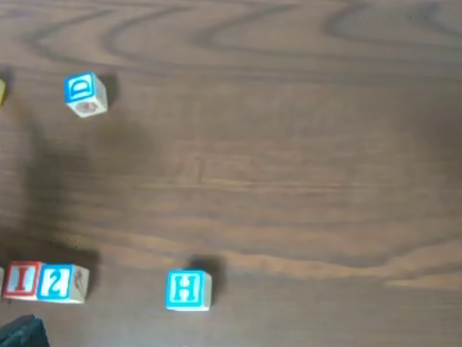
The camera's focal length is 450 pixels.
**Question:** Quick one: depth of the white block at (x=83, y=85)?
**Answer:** 438 millimeters

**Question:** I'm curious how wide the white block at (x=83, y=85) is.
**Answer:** 38 millimeters

